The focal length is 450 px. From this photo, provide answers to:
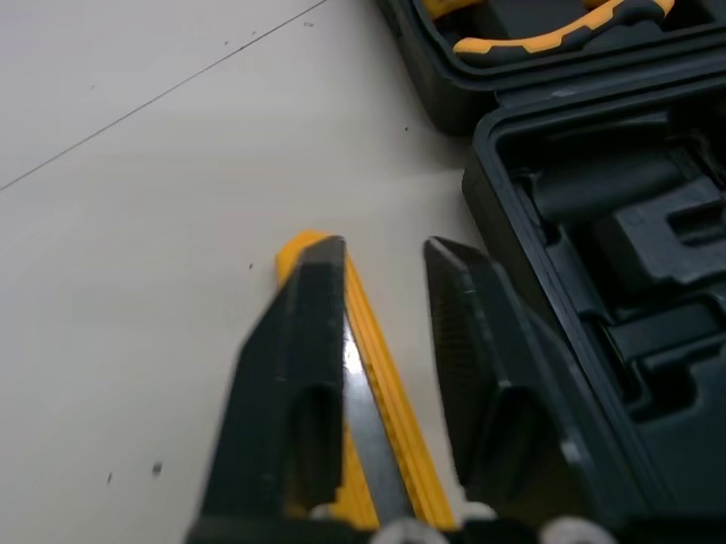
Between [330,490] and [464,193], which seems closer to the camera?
[330,490]

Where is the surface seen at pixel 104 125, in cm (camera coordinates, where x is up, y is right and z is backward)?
(6.1, -10.8, -18.5)

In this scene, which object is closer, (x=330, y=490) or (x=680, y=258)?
(x=330, y=490)

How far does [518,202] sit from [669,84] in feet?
0.254

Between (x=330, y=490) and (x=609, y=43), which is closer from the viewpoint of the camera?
(x=330, y=490)

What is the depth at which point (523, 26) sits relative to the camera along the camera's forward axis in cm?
17.4

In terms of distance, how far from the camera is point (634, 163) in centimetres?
15.6

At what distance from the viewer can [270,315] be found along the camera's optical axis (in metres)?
0.068

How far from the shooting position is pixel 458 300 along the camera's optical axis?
0.070 metres

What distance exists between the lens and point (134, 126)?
18.5 centimetres

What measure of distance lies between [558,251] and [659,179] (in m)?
0.047

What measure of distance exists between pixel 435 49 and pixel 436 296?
11.7 centimetres

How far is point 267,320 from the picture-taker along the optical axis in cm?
6.8

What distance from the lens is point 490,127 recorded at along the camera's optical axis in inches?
5.75

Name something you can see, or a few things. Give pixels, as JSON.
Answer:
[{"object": "knife", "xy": [386, 408]}]

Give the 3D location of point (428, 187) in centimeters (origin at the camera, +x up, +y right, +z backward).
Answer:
(3.0, 2.4, -16.2)

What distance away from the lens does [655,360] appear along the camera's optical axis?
0.422ft
